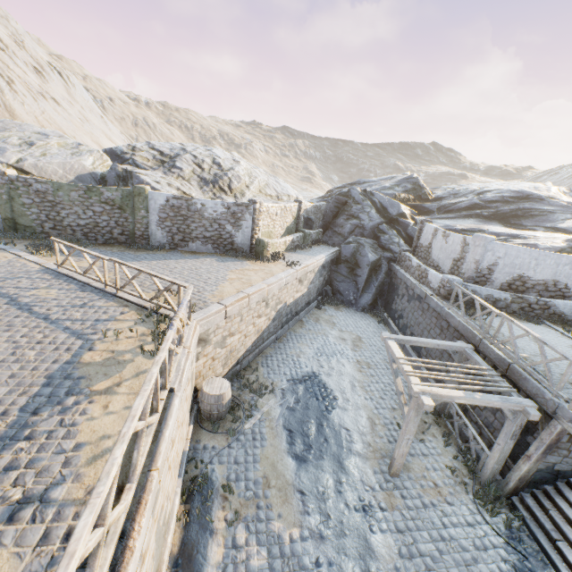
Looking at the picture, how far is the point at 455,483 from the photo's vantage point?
8.47m

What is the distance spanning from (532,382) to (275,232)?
14.7 metres

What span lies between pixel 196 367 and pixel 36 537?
19.3 feet

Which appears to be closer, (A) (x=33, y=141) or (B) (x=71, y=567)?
(B) (x=71, y=567)

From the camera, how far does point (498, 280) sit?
13.4m

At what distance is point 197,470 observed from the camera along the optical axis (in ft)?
25.7

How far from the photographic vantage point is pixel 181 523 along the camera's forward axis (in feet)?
21.8

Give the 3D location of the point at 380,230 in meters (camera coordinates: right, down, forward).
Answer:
(7.03, -4.17, 21.33)

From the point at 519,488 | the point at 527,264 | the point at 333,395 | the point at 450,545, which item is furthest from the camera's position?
the point at 527,264

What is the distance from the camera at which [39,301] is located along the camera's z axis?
8805mm

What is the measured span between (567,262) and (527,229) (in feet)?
39.0

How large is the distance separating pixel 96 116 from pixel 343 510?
279 feet

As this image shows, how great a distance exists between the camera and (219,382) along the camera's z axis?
31.5 feet

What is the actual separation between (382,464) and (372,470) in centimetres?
44

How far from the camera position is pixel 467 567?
6535mm

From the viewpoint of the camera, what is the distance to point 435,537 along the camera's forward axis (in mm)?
7027

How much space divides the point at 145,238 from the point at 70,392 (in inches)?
456

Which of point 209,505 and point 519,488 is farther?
point 519,488

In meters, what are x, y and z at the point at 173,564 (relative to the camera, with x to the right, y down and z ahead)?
(-2.33, 5.77, 5.93)

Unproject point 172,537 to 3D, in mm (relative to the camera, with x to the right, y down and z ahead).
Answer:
(-2475, 5464, 6211)

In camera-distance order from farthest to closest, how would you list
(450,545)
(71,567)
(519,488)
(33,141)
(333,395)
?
1. (33,141)
2. (333,395)
3. (519,488)
4. (450,545)
5. (71,567)

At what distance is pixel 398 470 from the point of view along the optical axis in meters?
8.30

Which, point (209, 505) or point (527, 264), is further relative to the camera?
point (527, 264)
